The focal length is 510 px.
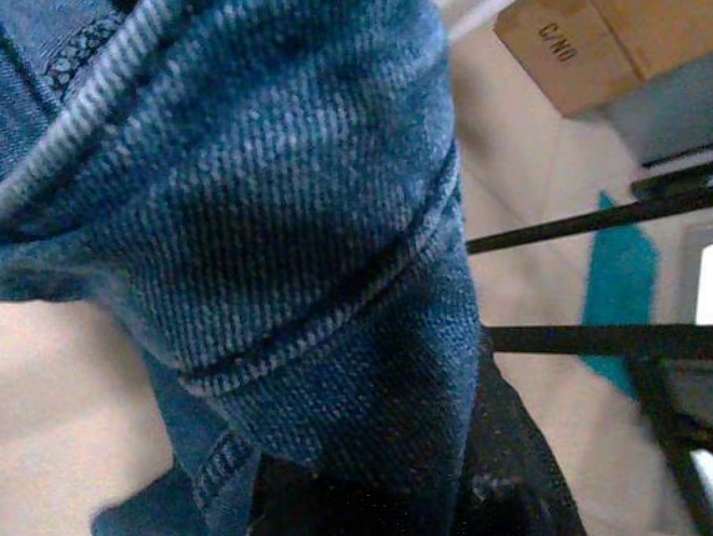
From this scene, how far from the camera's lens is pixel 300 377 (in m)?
0.06

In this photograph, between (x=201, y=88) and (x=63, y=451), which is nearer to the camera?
(x=201, y=88)

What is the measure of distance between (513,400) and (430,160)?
33mm

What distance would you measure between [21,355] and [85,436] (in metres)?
0.12

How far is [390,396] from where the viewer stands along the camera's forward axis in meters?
0.06

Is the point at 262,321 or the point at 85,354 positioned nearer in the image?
the point at 262,321

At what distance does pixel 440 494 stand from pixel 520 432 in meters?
0.01

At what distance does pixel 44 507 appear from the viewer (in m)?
0.55

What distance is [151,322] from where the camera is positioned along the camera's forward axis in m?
0.06

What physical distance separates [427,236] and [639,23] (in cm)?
115.0

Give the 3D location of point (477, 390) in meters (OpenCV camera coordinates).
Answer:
(0.016, 0.016, 0.065)

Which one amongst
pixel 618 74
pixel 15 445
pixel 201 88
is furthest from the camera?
pixel 618 74

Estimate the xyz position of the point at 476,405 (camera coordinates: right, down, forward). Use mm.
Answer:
(15, 17, 63)

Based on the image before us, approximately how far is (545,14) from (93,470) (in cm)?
112.1

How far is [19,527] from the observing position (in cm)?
53.5

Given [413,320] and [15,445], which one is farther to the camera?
[15,445]

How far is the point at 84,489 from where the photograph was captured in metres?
0.57

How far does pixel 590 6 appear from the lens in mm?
977

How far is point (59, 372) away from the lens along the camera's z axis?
22.76 inches

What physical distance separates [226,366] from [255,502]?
0.02 meters

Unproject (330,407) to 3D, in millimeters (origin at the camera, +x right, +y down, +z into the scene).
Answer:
(-3, 16, 58)

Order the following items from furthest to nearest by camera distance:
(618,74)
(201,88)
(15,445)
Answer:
(618,74) > (15,445) > (201,88)

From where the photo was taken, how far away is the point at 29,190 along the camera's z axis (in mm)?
57
